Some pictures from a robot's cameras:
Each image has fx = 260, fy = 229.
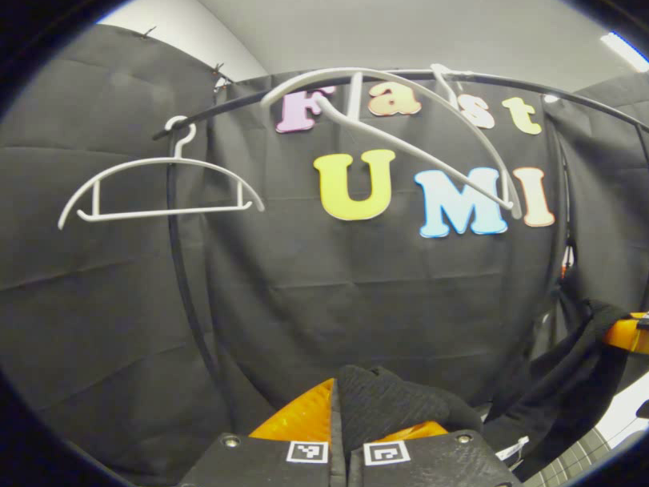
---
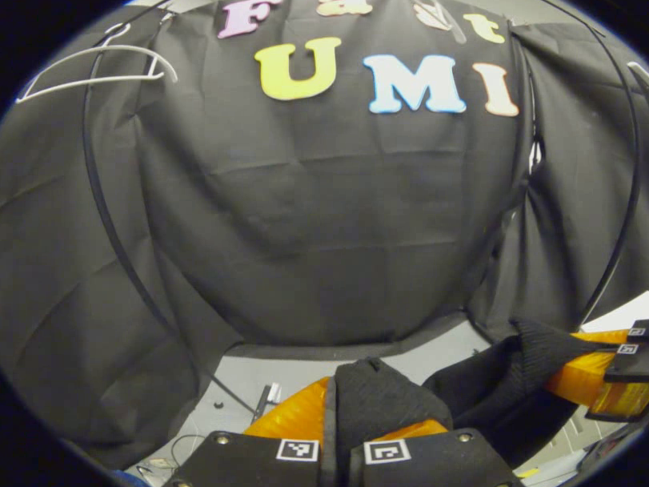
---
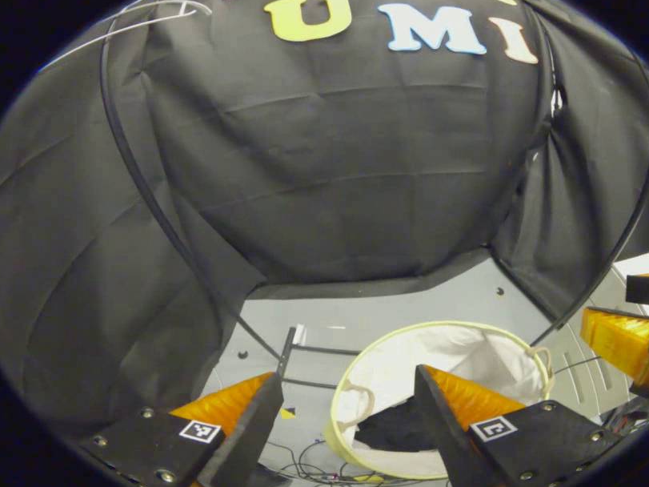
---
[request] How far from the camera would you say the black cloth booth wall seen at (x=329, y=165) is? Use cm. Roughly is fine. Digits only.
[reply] 85
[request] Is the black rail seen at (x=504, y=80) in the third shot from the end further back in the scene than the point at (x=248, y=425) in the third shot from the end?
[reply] no
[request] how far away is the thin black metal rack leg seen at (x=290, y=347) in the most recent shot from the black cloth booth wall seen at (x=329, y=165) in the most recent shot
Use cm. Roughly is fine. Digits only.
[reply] 82
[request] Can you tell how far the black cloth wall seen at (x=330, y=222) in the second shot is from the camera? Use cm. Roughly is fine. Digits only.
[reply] 90
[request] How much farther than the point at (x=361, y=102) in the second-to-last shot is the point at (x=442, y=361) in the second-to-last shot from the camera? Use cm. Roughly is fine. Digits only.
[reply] 16
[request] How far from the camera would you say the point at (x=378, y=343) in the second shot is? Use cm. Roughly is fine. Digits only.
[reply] 107
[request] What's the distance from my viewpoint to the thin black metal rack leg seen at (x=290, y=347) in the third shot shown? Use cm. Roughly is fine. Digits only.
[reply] 98
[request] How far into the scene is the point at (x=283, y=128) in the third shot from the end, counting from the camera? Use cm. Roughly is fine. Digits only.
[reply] 104
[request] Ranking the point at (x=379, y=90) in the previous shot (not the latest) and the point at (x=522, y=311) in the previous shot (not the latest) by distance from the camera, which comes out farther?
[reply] point at (x=522, y=311) in the previous shot (not the latest)
